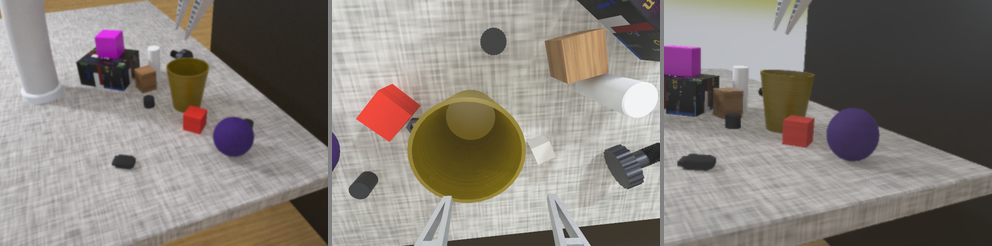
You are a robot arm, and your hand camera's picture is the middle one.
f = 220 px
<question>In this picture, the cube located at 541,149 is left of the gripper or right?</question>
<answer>right</answer>
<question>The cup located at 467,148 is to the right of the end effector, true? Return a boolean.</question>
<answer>false</answer>
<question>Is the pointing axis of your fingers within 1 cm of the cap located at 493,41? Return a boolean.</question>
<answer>false</answer>
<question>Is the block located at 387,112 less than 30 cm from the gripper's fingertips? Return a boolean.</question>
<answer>true</answer>
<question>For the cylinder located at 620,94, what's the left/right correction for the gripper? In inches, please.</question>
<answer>3.6 in right</answer>
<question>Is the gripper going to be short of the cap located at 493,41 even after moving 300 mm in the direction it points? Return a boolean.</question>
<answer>false</answer>
